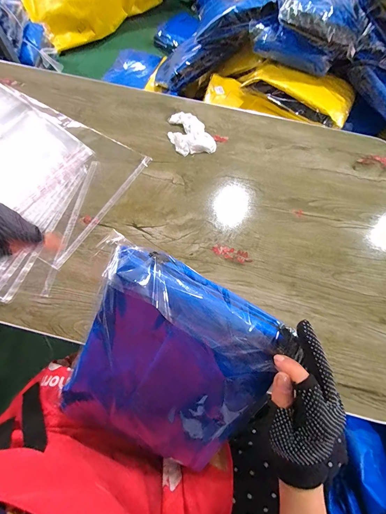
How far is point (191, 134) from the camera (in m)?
0.603
